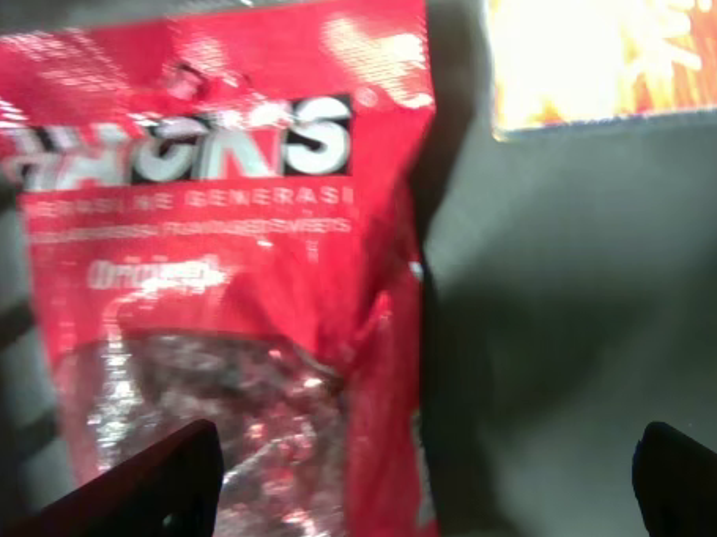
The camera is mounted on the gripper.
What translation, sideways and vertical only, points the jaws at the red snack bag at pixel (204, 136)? Left by 50 millimetres; up by 48 millimetres
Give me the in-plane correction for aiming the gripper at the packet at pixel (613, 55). Right by 38 millimetres; up by 66 millimetres
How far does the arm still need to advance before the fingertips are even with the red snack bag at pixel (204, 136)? 49 millimetres
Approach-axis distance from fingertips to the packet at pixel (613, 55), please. 38 millimetres
